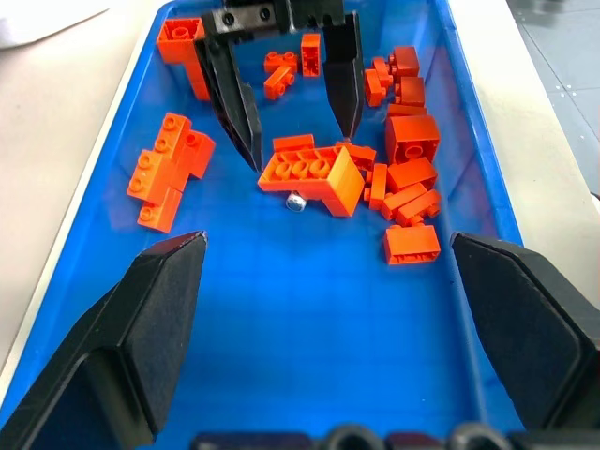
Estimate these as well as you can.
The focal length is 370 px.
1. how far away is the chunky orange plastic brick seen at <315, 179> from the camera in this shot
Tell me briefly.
225 mm.
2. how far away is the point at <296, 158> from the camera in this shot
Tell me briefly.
246 mm.
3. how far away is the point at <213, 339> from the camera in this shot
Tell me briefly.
221 mm.
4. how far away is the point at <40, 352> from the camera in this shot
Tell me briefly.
162 mm.
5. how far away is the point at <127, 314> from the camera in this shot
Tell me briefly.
63 mm.
